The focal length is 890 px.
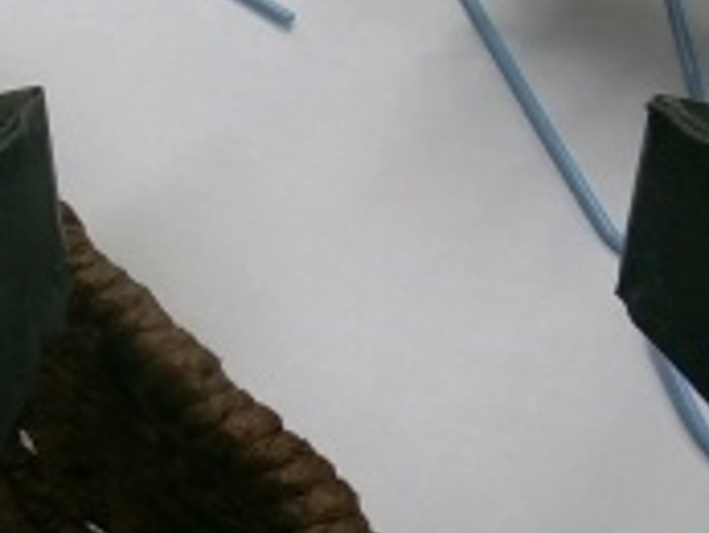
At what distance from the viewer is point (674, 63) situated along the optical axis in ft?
1.151

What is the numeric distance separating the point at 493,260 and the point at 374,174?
46mm

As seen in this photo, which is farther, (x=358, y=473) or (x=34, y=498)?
(x=358, y=473)

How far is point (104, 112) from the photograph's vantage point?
264mm

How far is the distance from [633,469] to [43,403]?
0.552ft

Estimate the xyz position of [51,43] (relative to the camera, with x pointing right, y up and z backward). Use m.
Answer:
(-0.096, 0.070, -0.271)

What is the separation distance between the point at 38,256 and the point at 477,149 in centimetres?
21.7

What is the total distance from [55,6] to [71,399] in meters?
0.181

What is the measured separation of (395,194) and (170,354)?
0.590ft

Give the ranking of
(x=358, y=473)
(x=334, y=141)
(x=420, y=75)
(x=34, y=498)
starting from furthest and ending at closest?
(x=420, y=75), (x=334, y=141), (x=358, y=473), (x=34, y=498)

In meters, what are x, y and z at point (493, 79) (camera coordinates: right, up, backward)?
(0.049, 0.067, -0.317)

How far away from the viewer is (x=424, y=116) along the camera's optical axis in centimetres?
29.9

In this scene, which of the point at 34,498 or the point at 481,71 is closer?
the point at 34,498

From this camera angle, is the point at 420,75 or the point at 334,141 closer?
the point at 334,141

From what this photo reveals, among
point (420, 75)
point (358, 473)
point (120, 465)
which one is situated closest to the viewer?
point (120, 465)

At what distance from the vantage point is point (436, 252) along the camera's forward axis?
0.897 ft

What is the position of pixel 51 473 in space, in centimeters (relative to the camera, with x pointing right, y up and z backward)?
(-6.7, -4.5, -19.2)

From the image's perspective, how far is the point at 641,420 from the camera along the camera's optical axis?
265 mm

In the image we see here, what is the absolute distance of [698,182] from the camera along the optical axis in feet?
0.332

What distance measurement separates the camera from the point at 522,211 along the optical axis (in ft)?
0.956

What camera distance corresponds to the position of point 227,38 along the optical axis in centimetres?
29.2

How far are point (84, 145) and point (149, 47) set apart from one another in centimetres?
4.6

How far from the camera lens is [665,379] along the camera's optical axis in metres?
0.275
